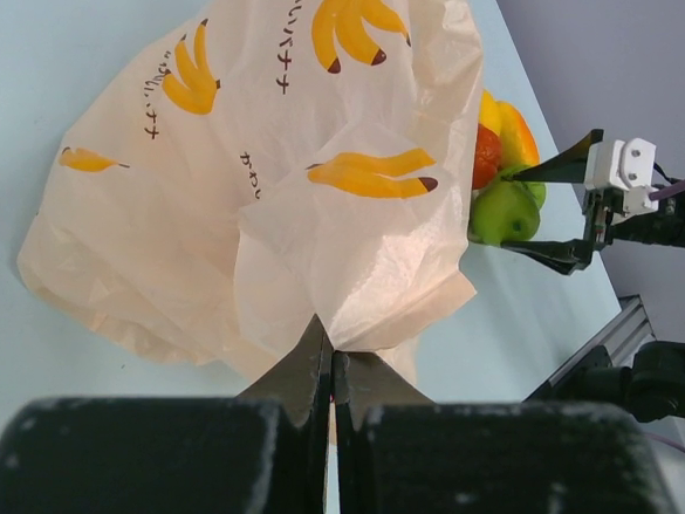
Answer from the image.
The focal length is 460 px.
Find any fake fruits and give the pixel.
Answer:
(487, 157)
I'd like the distance from the camera to the spot at (486, 317). (in inches)
Answer:
22.4 in
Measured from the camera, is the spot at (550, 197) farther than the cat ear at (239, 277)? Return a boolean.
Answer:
not found
